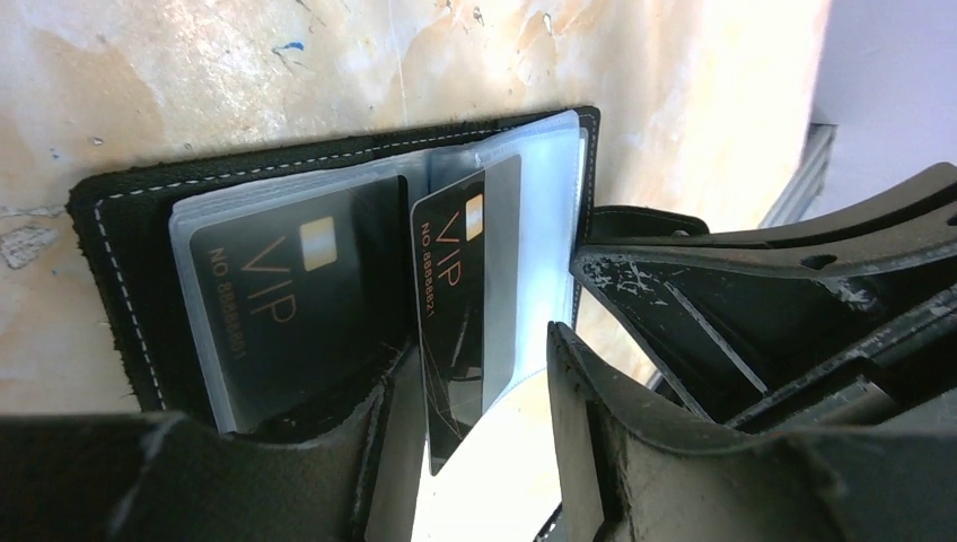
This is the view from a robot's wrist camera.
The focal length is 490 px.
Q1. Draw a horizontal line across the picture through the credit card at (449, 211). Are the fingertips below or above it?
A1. Below

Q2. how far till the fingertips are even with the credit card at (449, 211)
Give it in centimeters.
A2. 0.7 cm

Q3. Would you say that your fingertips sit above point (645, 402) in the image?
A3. Yes

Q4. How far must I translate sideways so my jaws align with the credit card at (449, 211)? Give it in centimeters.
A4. Left by 0.9 cm

